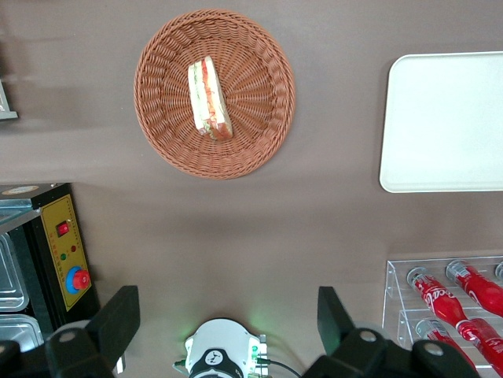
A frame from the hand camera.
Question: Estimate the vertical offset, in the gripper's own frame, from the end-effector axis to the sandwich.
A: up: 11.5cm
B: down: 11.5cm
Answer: A

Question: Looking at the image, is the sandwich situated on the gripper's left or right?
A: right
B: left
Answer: B

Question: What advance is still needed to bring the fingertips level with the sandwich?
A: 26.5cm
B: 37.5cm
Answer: B

